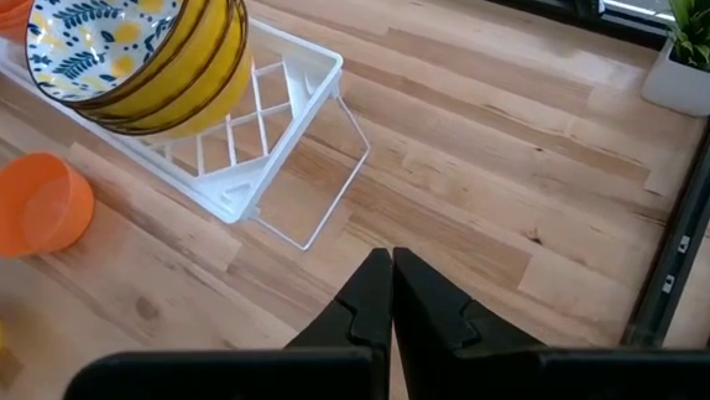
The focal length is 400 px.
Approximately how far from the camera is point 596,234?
0.35 m

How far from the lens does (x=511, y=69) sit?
1.357 ft

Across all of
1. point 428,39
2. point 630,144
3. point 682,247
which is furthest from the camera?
point 428,39

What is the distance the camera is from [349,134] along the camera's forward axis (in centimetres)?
43.0

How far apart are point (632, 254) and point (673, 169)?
0.09 meters

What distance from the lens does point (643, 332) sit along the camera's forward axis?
31.5 centimetres

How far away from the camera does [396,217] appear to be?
395 millimetres

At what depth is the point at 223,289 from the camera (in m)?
0.41

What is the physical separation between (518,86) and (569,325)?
0.765 ft

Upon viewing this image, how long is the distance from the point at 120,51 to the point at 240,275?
9.20 inches

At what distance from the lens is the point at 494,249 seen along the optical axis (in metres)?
0.37

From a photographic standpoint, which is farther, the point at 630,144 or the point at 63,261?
the point at 63,261

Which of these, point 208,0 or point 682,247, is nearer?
point 208,0

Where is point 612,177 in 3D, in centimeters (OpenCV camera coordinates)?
(23.7, -2.0, 36.5)

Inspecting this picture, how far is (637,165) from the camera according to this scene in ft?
1.19

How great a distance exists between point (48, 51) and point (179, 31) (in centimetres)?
10.1

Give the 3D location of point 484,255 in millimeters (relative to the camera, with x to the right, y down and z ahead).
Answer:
(119, 51, 369)

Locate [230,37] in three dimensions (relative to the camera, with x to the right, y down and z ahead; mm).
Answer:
(-70, -92, 226)

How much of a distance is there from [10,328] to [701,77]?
28.17 inches

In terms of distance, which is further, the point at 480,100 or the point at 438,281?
the point at 480,100

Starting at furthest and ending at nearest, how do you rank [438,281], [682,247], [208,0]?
[682,247] > [208,0] > [438,281]

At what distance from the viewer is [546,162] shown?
381mm

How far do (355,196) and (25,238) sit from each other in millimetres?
393
